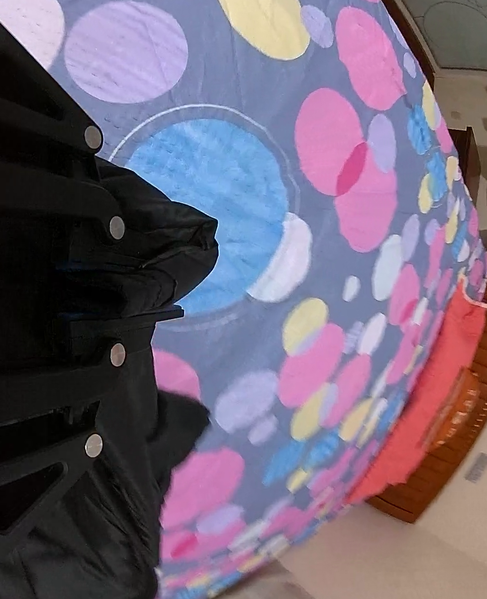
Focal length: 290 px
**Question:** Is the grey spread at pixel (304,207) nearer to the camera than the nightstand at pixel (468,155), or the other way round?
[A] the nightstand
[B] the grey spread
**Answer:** B

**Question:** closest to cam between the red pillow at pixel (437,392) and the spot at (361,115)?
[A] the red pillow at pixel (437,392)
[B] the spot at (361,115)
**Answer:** B

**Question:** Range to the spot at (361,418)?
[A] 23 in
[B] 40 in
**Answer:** A

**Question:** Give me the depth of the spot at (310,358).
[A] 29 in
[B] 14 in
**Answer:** B

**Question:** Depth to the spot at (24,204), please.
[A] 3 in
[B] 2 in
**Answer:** B

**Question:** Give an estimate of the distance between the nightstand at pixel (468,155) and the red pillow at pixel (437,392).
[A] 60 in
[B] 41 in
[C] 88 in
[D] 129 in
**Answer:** B

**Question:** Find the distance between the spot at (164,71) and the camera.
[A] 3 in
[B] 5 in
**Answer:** B

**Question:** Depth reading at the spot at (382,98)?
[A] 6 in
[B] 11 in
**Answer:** B

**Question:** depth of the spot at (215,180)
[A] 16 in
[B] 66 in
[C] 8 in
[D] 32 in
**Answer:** C

